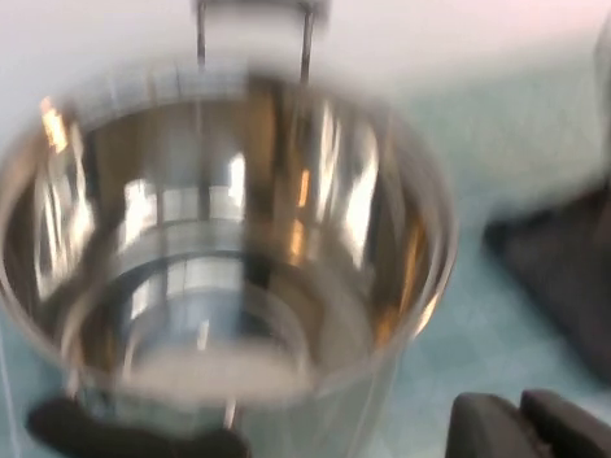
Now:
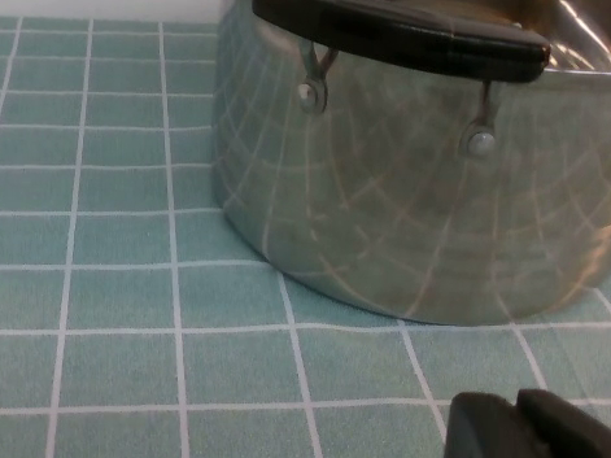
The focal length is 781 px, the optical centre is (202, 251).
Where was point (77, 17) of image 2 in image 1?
out of view
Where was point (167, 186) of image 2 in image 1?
[7, 406]
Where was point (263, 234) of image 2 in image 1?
out of view
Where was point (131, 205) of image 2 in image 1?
out of view
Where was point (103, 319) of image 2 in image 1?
out of view
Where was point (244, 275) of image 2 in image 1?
out of view
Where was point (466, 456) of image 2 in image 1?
on the gripper
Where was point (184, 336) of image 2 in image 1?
out of view
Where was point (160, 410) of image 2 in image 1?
out of view
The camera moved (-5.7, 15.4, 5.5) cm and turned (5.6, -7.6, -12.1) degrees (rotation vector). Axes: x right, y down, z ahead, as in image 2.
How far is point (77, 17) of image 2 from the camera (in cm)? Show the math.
Same point in image 1: out of view, so can't triangulate
Depth by eye ~ 58.9 cm
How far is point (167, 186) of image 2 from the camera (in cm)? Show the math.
Same point in image 1: (7, 406)
Lens distortion: small
Corrected for the turn = (7, 406) rotated by (-5.6, 7.6, 12.1) degrees = (75, 448)
Parallax in y = 448 - 186 = 262 px
Pixels from centre = 448 - 251 = 197 px
Depth = (focal length * move down - pixels from centre * move ahead) / parallax = (781 * 15.4 - 197 * 5.5) / 262 = (12027.4 - 1083.5) / 262 = 10943.9 / 262 = 41.8 cm
